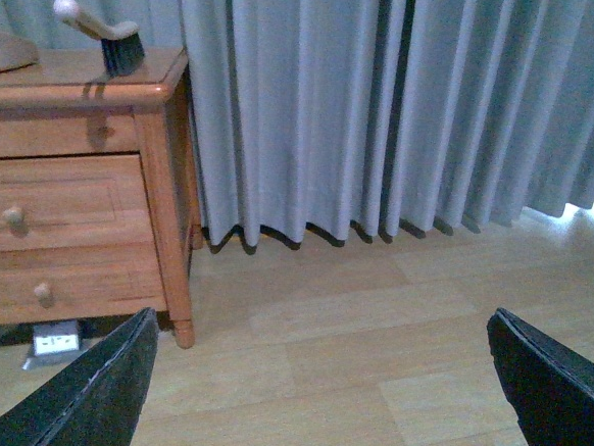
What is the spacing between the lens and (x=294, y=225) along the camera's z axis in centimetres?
100.4

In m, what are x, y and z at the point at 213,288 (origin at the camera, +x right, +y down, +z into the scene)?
(-0.202, 0.159, 0.979)

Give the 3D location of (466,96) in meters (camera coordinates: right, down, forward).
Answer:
(0.390, -0.290, 0.943)

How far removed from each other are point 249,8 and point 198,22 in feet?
0.333

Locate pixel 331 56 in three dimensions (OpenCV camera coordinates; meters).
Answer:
(0.073, -0.357, 0.879)

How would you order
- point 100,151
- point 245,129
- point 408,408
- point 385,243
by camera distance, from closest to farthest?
1. point 100,151
2. point 408,408
3. point 245,129
4. point 385,243

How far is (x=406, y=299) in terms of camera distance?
96.0 centimetres

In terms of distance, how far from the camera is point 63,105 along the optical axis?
0.515 meters

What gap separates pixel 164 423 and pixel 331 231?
0.594 meters

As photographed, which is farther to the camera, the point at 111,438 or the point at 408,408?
the point at 408,408

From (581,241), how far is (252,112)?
1009 millimetres

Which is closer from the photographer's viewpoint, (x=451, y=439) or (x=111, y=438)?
(x=111, y=438)

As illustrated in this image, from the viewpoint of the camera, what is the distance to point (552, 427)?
8.0cm

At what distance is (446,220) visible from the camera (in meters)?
1.100

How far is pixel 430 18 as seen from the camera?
857 mm

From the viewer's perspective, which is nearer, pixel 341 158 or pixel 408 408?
pixel 408 408

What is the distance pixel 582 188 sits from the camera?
1.120 m

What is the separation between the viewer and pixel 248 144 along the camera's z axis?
884 millimetres

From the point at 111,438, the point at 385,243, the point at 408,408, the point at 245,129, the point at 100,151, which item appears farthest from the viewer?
the point at 385,243

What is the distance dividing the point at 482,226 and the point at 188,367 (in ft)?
3.021

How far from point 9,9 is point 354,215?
85.4 centimetres

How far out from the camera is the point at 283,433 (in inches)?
26.14

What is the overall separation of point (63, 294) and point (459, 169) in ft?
2.967
